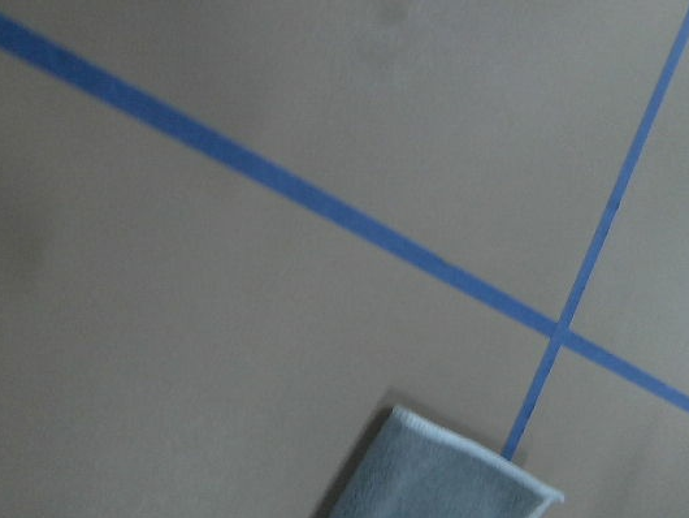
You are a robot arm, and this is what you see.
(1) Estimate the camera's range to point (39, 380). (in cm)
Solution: 21.2
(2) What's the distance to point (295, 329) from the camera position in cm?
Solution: 25.5
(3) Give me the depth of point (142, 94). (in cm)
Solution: 21.1
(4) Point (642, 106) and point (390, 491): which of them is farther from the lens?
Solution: point (642, 106)
